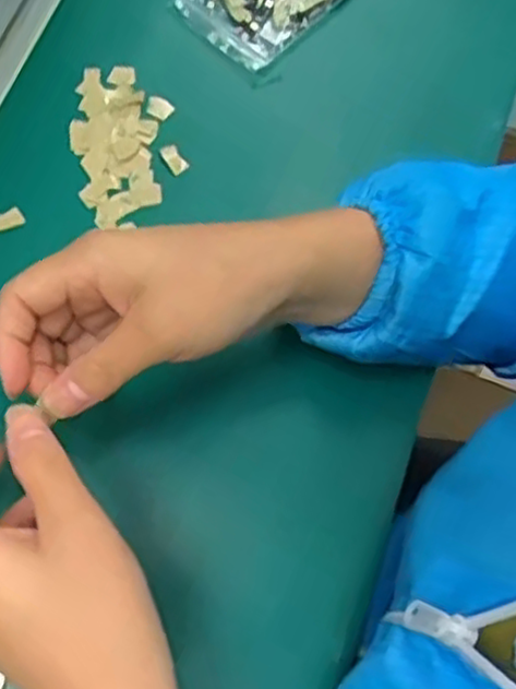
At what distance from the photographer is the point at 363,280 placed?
35.7cm

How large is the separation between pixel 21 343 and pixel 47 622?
0.12 meters

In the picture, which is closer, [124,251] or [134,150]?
[124,251]

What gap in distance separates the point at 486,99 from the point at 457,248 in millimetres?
260

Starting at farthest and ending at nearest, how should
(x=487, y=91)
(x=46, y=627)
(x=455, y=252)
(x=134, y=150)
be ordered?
(x=487, y=91), (x=134, y=150), (x=455, y=252), (x=46, y=627)

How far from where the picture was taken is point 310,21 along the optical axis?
1.662 ft

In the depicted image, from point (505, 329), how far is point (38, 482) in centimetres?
24.7

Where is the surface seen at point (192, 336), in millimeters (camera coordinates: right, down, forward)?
(-28, -3, 312)

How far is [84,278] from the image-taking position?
0.31 meters

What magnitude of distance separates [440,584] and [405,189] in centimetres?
17.8

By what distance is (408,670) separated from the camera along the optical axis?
10.72 inches

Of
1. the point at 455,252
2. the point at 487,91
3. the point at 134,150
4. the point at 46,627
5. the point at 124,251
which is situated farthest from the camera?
the point at 487,91

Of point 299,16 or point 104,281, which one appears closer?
point 104,281

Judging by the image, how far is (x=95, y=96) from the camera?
0.47 meters

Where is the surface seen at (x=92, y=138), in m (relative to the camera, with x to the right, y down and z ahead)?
(-0.100, -0.123, 0.455)

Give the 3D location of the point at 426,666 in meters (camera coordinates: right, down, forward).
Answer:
(0.057, 0.111, 0.266)

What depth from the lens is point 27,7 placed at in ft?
1.60

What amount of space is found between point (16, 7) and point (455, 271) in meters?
0.33

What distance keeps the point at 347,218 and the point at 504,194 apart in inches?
3.20

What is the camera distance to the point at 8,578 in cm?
25.4

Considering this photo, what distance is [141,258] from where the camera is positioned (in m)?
0.31

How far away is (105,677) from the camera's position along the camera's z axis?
253 mm
